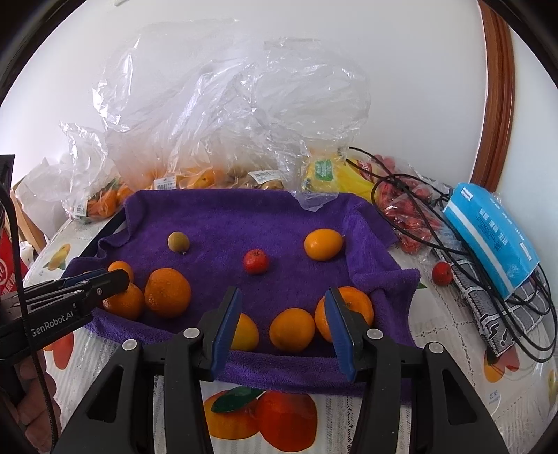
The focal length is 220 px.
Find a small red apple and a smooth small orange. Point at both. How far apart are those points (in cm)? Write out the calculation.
Small red apple: at (256, 262), depth: about 20.0 cm
Smooth small orange: at (322, 243), depth: about 20.8 cm
Gap across the image: about 6.6 cm
Depth gap = 20.8 - 20.0 = 0.8 cm
Straight-line distance = sqrt(gap across the image^2 + depth gap^2) = sqrt(6.6^2 + 0.8^2) = 6.6 cm
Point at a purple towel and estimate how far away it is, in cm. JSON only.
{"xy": [223, 222], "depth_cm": 27.1}
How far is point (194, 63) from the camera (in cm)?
16.2
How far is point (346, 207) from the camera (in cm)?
25.0
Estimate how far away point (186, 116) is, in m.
0.207
